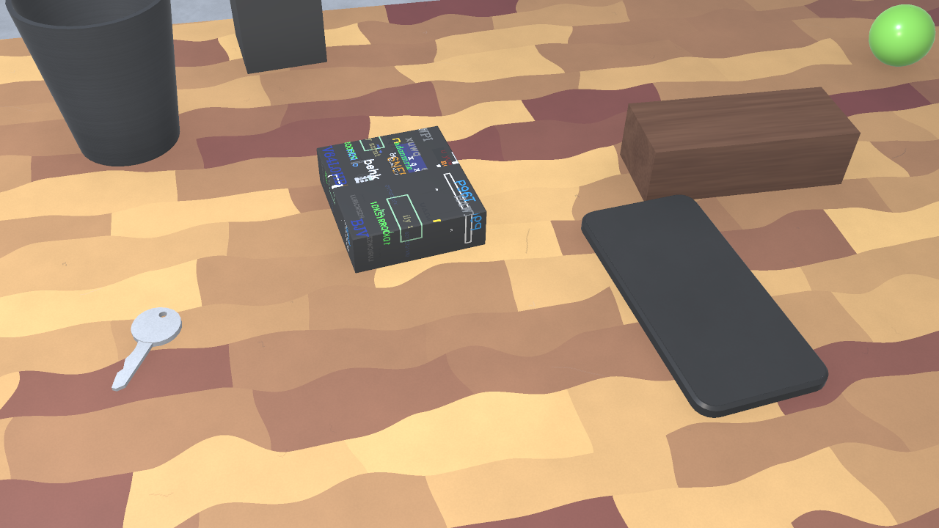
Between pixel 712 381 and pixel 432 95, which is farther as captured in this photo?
pixel 432 95

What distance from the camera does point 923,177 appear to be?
560 millimetres

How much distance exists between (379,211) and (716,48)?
0.321 meters

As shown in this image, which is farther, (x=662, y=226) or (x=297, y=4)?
(x=297, y=4)

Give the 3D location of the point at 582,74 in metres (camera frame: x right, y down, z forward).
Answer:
(0.079, -0.133, 0.638)

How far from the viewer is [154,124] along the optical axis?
1.769 ft

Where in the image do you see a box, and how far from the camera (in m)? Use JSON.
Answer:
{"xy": [400, 198], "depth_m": 0.494}

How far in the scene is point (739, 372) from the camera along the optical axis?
0.431 m

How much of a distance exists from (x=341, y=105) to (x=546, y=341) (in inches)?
9.48

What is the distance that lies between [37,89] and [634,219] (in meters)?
0.404

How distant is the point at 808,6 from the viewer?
71.9cm

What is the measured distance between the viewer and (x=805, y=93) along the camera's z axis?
55.7 centimetres

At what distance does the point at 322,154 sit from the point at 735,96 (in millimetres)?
251

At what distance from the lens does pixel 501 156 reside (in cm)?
56.6

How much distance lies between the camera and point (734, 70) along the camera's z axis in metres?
0.647

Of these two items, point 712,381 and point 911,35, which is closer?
point 712,381

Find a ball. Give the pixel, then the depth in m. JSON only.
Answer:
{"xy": [901, 35], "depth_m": 0.626}

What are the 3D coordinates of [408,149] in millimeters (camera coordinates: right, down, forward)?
(-35, -66, 526)

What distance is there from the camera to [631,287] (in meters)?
0.471
